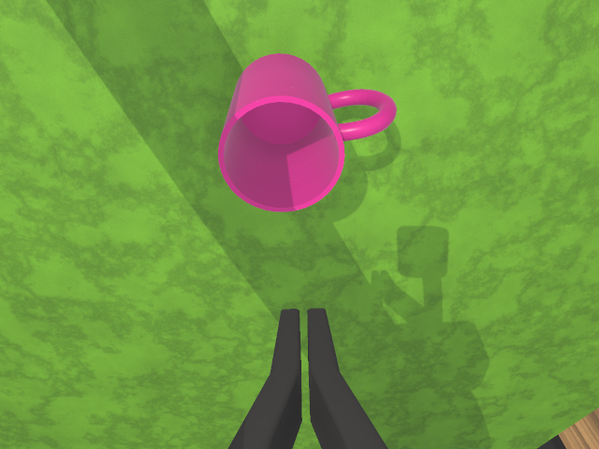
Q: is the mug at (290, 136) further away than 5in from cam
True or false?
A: True.
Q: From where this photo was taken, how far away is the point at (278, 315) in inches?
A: The camera is 16.2in from the point at (278, 315).
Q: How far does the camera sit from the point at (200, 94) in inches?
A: The camera is 11.0in from the point at (200, 94).
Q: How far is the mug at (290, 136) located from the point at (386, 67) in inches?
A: Around 3.2in, point to point.
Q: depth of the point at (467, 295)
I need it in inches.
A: It's about 16.0in away.
